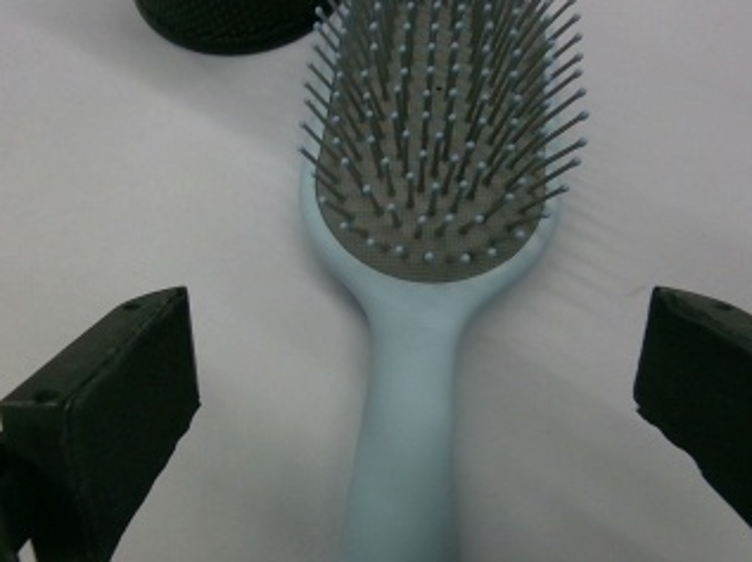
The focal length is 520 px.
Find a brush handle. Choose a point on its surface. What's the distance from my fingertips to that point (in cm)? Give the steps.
Where the fingertips would meet: pixel (410, 307), depth ~ 11.2 cm
Brush handle: pixel (399, 525), depth ~ 11.5 cm
Forward = object depth - fingertip depth = 11.5 - 11.2 = 0.3 cm
Right of the fingertips ~ -0.2 cm
Down from the fingertips ~ 4.9 cm
Straight-line distance = sqrt(forward**2 + right**2 + down**2) = sqrt(0.3**2 + (-0.2)**2 + 4.9**2) = 4.9 cm
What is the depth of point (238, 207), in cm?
15.9
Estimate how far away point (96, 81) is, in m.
0.18
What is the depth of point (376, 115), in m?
0.14
